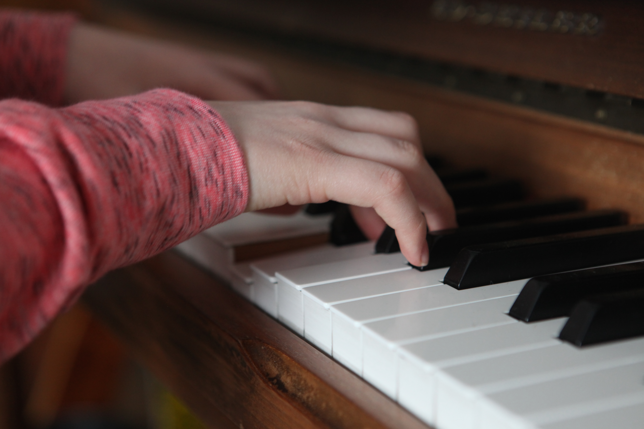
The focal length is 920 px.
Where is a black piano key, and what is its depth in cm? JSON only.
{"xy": [501, 233], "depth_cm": 39.0}
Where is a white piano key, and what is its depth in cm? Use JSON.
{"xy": [398, 307], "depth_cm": 33.7}
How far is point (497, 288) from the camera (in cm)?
35.3
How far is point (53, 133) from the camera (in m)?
0.315
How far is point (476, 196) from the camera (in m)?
0.451
